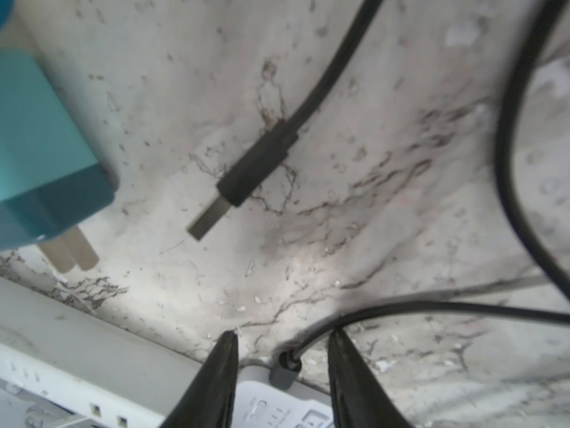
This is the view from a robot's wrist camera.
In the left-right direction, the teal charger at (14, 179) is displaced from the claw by 6.5 cm to the left.
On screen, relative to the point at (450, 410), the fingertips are higher.
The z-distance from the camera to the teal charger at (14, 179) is 6.1 cm.
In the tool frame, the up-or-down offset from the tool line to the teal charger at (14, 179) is 6.6 cm up.
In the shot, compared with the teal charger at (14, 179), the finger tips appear lower.
